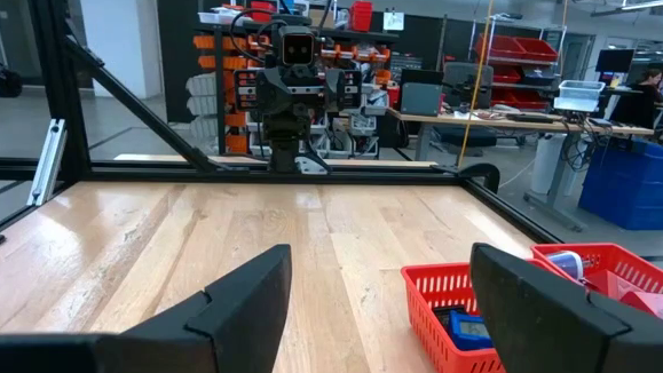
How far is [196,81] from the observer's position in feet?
8.447

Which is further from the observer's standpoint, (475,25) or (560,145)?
(475,25)

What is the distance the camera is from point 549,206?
2.840 metres

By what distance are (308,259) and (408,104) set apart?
195.3 centimetres

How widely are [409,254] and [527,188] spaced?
10.649ft

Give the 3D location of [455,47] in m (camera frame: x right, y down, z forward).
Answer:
(1.387, -1.558, 4.120)

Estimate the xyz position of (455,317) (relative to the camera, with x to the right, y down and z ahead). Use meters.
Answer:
(0.108, 0.115, 0.316)

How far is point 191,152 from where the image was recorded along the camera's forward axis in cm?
69.2

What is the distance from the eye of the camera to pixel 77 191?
0.626 meters

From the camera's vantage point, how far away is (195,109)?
8.704 ft

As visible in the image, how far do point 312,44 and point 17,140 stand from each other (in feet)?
11.371

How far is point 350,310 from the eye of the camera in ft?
1.215

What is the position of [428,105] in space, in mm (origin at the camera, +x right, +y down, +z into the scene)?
(596, -493, 2252)

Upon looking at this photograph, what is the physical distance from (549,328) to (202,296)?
6.7cm

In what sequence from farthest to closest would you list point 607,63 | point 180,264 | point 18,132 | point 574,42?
point 574,42
point 607,63
point 18,132
point 180,264

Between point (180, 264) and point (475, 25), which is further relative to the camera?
point (475, 25)

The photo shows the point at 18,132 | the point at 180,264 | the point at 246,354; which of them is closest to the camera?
the point at 246,354

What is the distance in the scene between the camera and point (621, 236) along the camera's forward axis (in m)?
2.579

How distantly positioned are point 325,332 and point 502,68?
4123mm

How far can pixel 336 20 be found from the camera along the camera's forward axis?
2.279 metres

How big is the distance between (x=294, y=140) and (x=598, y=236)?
9.007 ft

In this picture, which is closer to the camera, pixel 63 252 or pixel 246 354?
pixel 246 354

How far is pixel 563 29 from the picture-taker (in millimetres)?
4285
